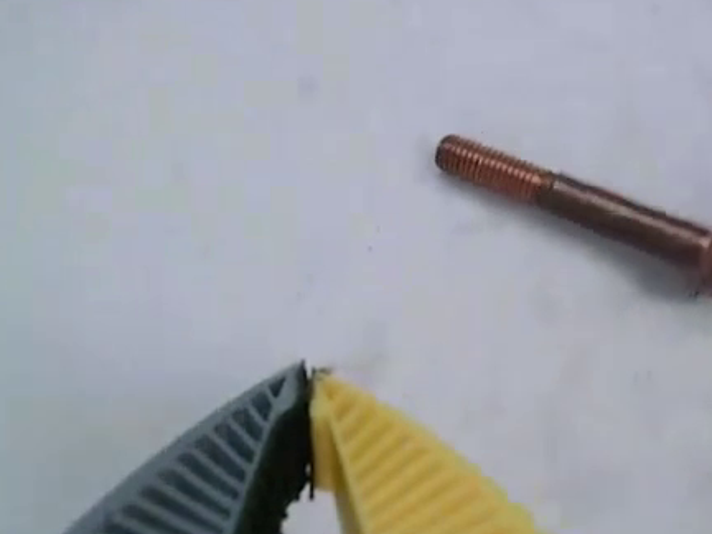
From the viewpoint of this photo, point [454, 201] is 0.195 m away.
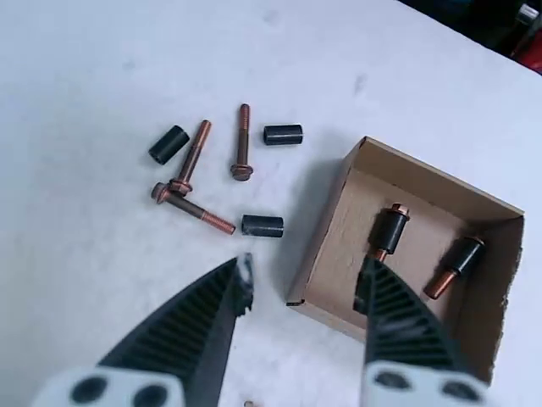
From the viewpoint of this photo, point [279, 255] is 0.330 m away.
